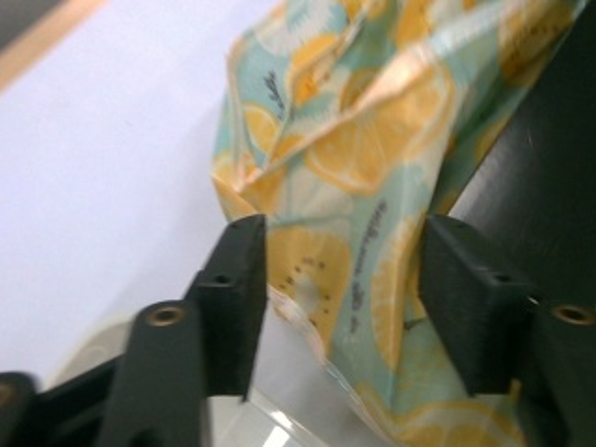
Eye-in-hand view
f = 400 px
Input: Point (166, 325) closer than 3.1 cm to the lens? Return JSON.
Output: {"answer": false}
